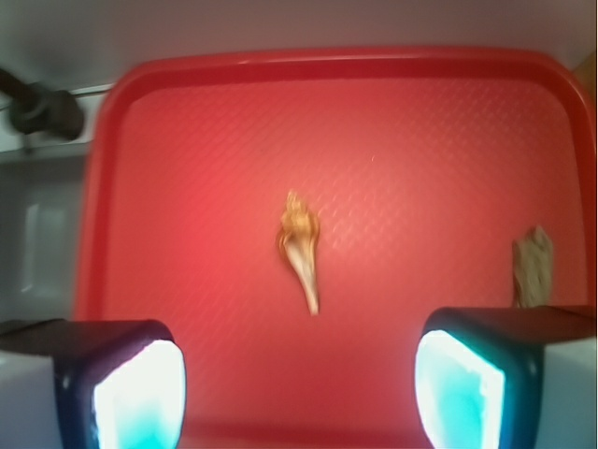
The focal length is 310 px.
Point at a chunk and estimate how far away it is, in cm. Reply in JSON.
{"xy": [533, 266], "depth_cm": 21.9}
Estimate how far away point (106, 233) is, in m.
0.252
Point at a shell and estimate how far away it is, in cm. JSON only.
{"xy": [299, 245], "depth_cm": 23.5}
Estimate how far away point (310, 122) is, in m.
0.249
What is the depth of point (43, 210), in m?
0.279
